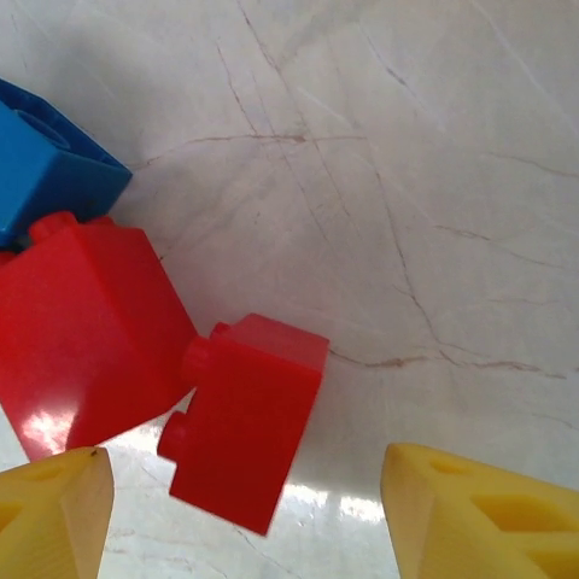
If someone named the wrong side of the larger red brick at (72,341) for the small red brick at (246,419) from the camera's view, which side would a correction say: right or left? right
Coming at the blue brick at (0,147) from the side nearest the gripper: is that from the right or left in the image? right
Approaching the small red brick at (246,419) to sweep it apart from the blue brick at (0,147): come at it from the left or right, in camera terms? left
